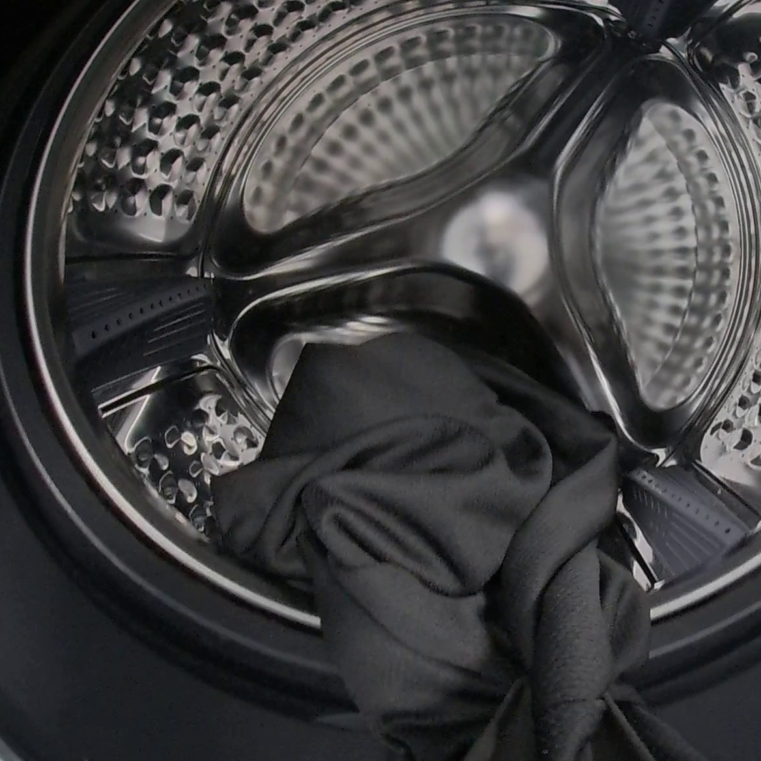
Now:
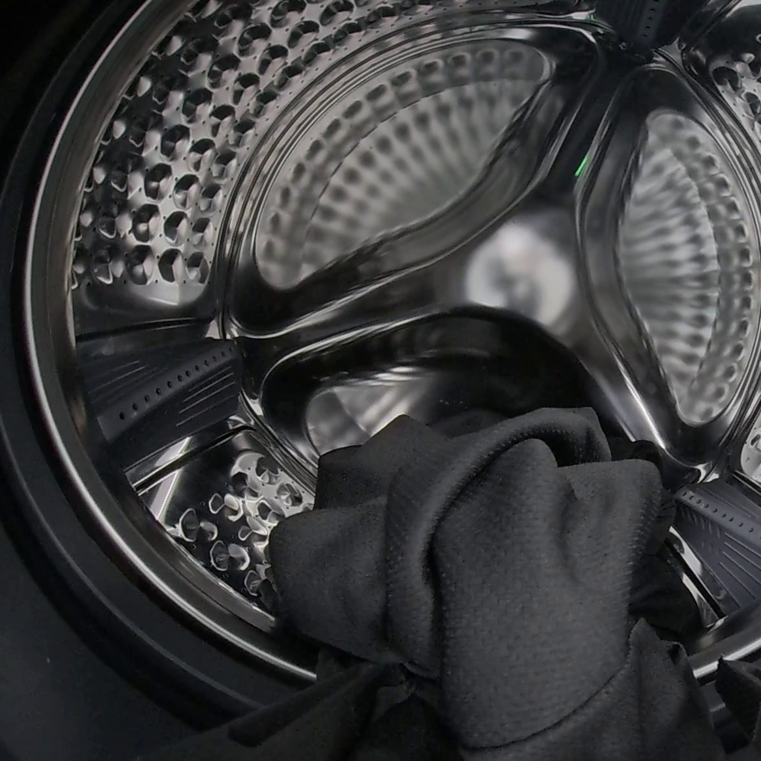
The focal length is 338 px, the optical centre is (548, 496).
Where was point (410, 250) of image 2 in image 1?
[393, 203]
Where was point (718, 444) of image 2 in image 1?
[679, 431]
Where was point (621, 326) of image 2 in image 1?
[592, 307]
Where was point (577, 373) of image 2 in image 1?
[545, 346]
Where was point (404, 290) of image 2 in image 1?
[383, 243]
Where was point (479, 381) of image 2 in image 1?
[446, 341]
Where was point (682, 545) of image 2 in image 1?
[632, 524]
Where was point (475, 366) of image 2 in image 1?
[444, 325]
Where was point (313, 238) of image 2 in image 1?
[302, 188]
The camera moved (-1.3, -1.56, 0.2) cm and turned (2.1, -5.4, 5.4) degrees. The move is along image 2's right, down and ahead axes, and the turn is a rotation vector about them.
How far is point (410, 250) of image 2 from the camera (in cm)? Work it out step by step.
Same point in image 1: (393, 203)
Lens distortion: too large to triangulate
Depth ≈ 18.8 cm
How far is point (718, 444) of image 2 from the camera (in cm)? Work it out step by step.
Same point in image 1: (679, 431)
Lens distortion: too large to triangulate
Depth ≈ 32.1 cm
